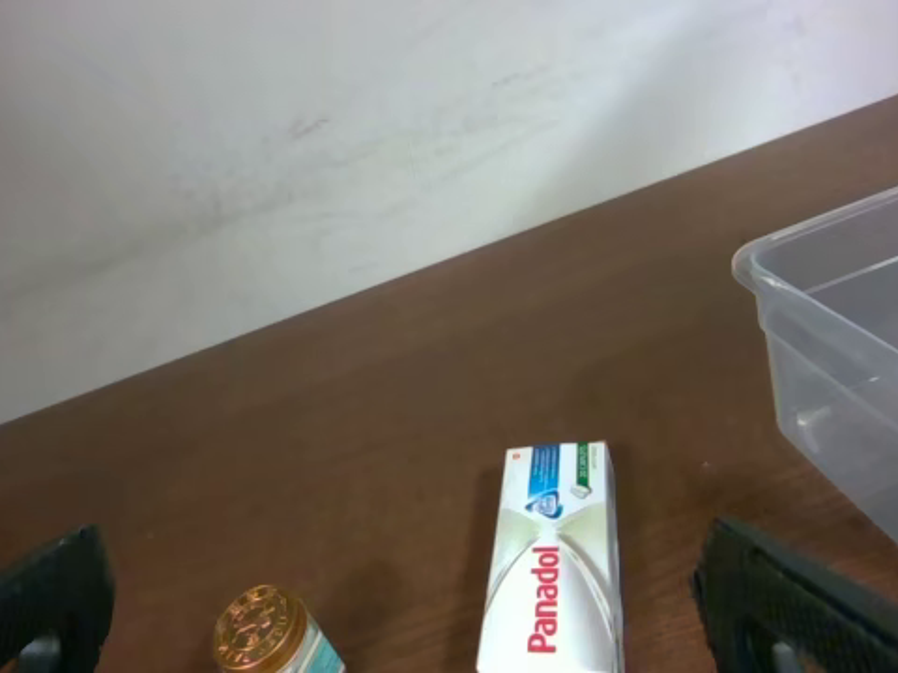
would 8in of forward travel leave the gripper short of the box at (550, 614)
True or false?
False

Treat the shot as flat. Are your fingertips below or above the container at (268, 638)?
Above

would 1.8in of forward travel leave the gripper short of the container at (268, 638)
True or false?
True

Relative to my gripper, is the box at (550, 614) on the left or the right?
Right

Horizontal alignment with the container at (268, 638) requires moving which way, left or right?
Left

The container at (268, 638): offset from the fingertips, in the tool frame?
2.1in to the left; 5.1in down; 3.3in forward

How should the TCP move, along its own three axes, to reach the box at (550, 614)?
2.2in to the right; 5.0in down; 3.6in forward

